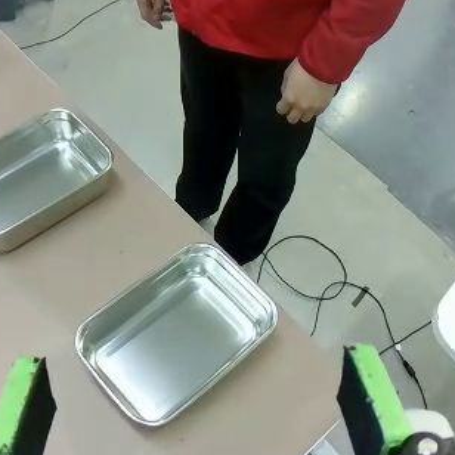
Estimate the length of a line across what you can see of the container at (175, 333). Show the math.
Physical size: about 13.0 cm
Opposite edges: (136, 283), (217, 380)
Apparent size = sqrt((217 - 136)^2 + (380 - 283)^2) = 126 px
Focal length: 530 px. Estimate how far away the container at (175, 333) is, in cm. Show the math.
Depth = focal length * physical size / apparent size = 530 * 13.0 / 126 = 54.7 cm
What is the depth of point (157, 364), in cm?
54.4
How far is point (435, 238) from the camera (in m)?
1.759
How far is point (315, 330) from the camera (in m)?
1.541
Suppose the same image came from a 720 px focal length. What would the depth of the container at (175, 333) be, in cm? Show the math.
Depth = focal length * physical size / apparent size = 720 * 13.0 / 126 = 74.3 cm
